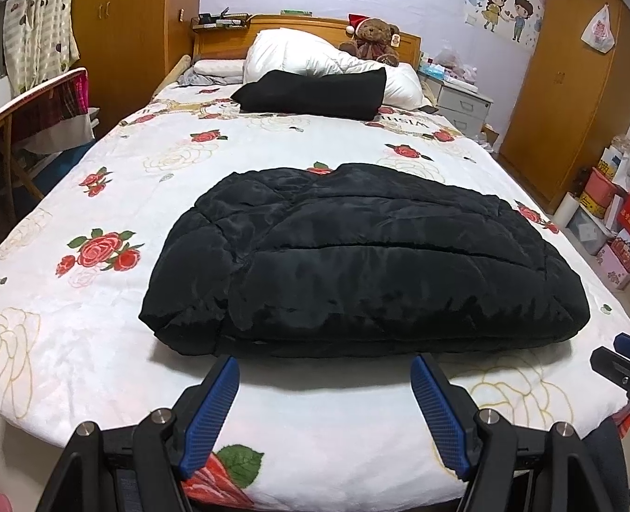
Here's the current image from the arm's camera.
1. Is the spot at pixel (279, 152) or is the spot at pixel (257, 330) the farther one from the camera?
the spot at pixel (279, 152)
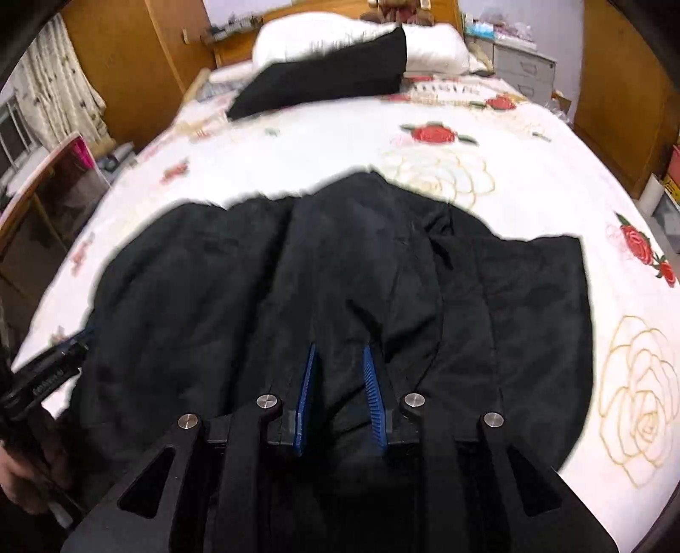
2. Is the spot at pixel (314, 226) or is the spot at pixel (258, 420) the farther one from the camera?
the spot at pixel (314, 226)
